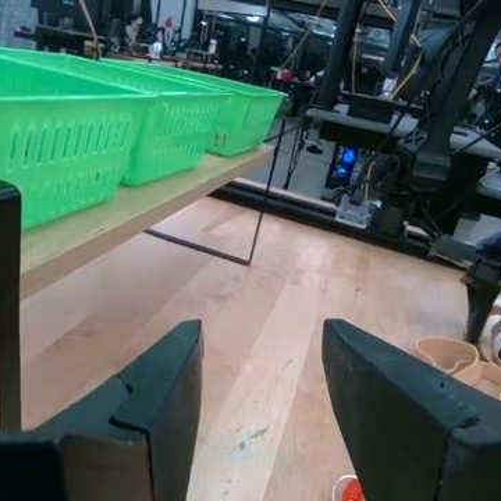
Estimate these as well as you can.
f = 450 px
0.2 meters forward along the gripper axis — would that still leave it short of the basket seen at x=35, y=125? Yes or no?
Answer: no
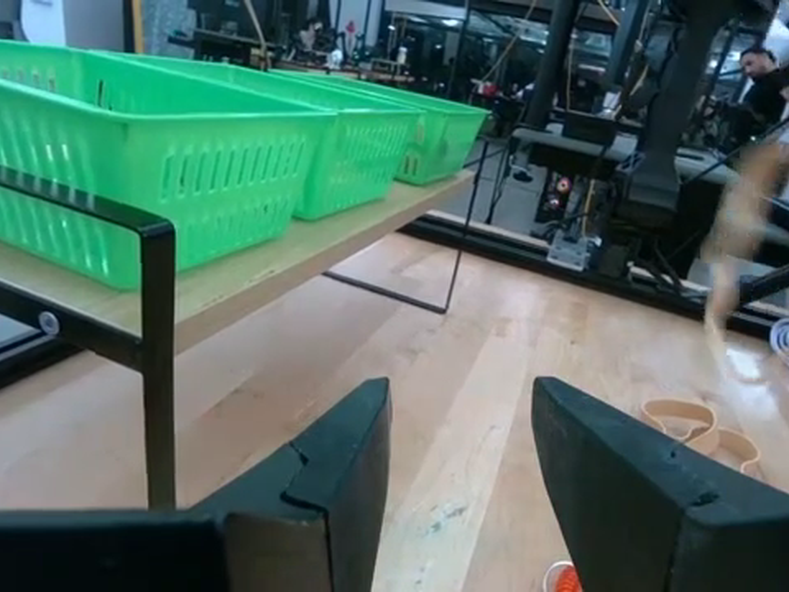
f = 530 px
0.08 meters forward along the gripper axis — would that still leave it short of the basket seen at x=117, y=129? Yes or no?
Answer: no
